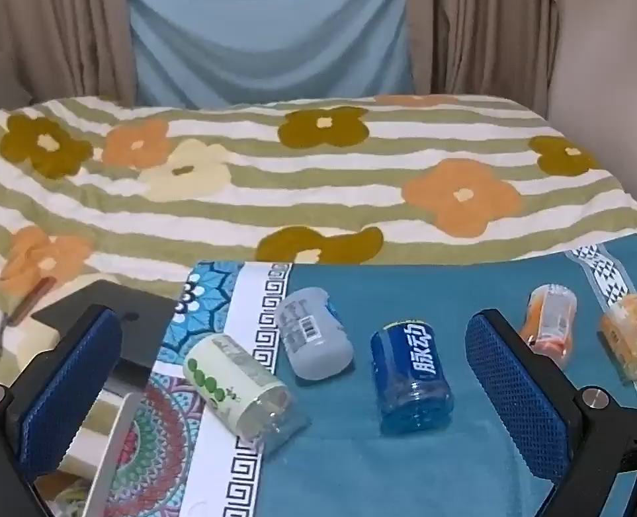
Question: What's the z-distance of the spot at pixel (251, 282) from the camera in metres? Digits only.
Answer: 0.498

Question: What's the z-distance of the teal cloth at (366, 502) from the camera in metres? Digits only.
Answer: 0.302

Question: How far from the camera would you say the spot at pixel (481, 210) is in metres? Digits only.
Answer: 0.864

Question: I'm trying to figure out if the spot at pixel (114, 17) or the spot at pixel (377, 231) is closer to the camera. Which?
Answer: spot at pixel (377, 231)

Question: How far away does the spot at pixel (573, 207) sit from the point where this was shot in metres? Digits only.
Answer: 0.810

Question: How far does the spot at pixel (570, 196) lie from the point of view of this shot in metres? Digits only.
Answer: 0.845

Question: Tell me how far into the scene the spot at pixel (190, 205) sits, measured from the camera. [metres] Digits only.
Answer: 0.932

